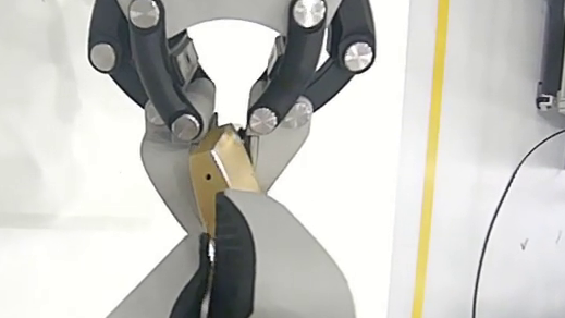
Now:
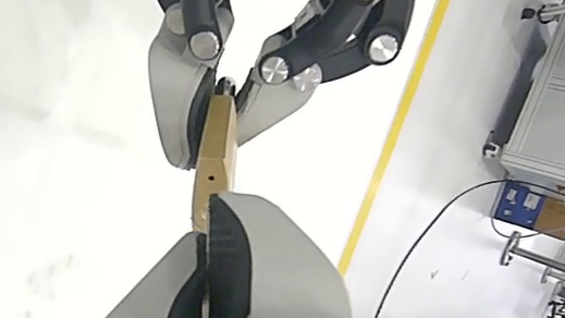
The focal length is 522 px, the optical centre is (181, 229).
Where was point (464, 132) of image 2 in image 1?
[509, 91]
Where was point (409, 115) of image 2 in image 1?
[445, 92]
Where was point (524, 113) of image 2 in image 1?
out of view
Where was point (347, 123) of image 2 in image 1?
[353, 132]
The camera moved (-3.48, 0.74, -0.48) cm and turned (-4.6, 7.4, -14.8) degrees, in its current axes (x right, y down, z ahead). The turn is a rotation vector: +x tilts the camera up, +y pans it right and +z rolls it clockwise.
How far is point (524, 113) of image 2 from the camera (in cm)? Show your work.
Same point in image 1: out of view, so can't triangulate
Depth ~ 275.9 cm
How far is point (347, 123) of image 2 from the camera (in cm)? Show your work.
Same point in image 1: (353, 132)
Lens distortion: small
With the camera's turn undone = (353, 132) rotated by (4.6, -7.4, 14.8) degrees = (307, 131)
Disparity in x = 307 - 347 = -40 px
Pixels from centre = 307 - 181 = 126 px
Depth = (focal length * move right - pixels from centre * move ahead) / disparity = (522 * (-3.48) - 126 * (-0.48)) / (-40) = (-1816.56 - (-60.48)) / (-40) = -1756.08 / (-40) = 43.9 cm
